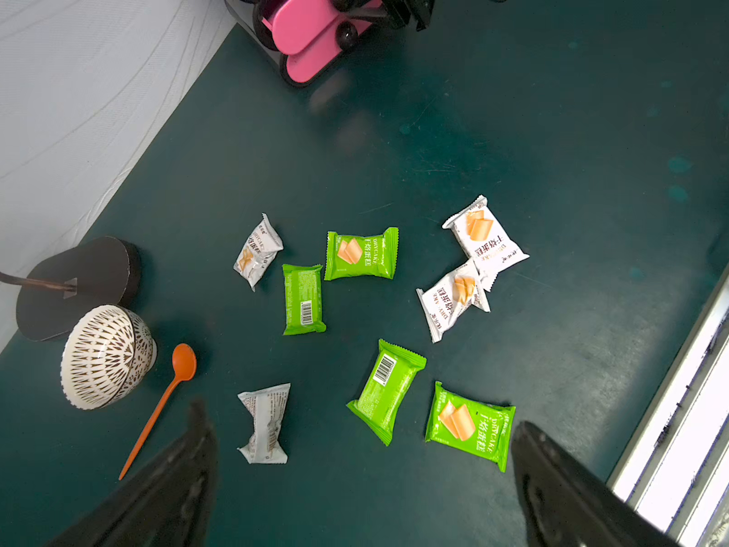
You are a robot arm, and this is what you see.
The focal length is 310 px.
Q: How far away does point (56, 226) sit from the point where this was shot? In cm, please.
A: 45.3cm
Q: In this picture, how far from the camera is point (507, 348)? In cm, please.
A: 30.2cm
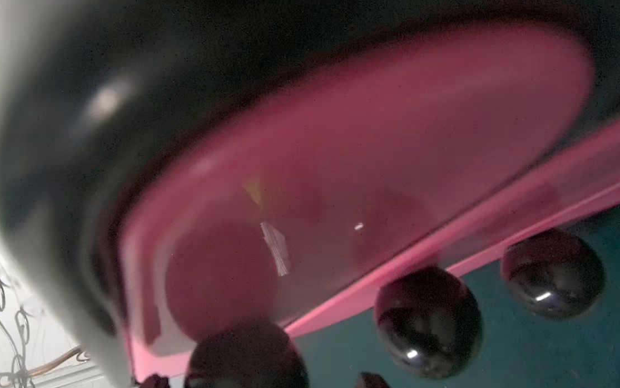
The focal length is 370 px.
Q: How far away does point (444, 304) sit from the point where this was shot? In cm, please.
A: 11.8cm
Q: In this picture, how far from the camera is point (511, 349)? In cm, please.
A: 20.7cm
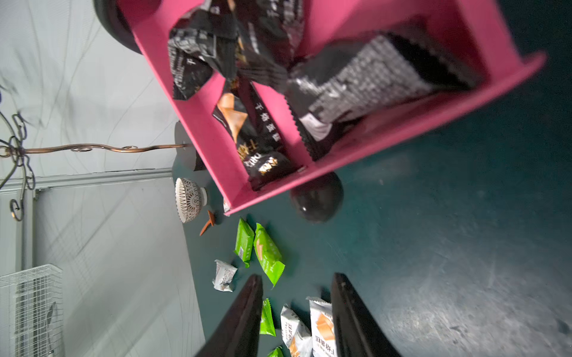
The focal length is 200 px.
Q: How far away does point (247, 338) sit from the point where this was shot? In cm, please.
A: 8.0cm
Q: In this picture, how far from the camera is point (411, 204)? In cm, please.
A: 17.1cm
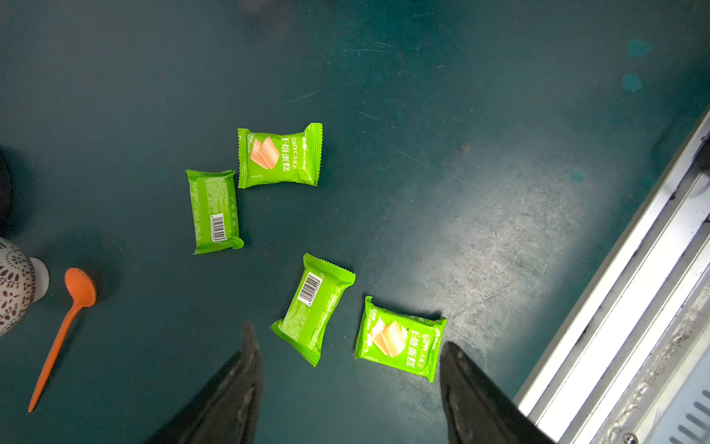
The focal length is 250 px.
Q: How far away does point (350, 276) sit from the point where this was shot? In cm, please.
A: 23.0cm
Q: In this picture, how far from the camera is point (611, 253)? In cm, please.
A: 21.0cm
